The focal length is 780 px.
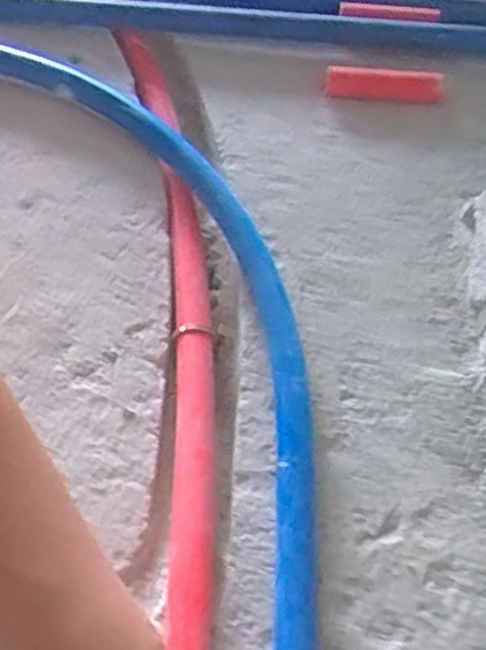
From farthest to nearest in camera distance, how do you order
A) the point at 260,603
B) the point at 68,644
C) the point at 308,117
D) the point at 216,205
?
the point at 308,117 > the point at 216,205 > the point at 260,603 > the point at 68,644

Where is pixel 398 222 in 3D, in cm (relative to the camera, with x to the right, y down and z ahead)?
(9.9, -6.6, 50.2)

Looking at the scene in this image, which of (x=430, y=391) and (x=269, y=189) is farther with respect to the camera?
(x=269, y=189)

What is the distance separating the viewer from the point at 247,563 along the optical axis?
0.387 m

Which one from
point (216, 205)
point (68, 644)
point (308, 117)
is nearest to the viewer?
point (68, 644)

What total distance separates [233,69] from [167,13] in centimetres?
6.7

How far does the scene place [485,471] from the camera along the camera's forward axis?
0.415 metres

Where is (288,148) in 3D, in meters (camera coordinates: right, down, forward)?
(0.032, -0.121, 0.533)

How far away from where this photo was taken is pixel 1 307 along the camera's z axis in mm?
454

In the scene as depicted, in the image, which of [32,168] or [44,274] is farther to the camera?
[32,168]

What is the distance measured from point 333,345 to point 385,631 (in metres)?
0.150

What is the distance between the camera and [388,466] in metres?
0.416

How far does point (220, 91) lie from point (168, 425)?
265 millimetres

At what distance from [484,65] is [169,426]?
36.0 centimetres

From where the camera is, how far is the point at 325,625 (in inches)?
14.76

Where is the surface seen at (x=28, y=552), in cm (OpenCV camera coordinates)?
(-7.8, 8.2, 28.6)

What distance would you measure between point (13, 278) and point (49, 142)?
118 mm

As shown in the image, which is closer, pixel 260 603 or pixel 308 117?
pixel 260 603

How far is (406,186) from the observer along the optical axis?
51.7 cm

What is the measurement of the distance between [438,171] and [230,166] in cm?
14.1

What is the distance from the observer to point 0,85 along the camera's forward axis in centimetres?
55.5

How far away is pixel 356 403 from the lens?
43.4 cm

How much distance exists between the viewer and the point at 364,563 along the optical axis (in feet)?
1.283
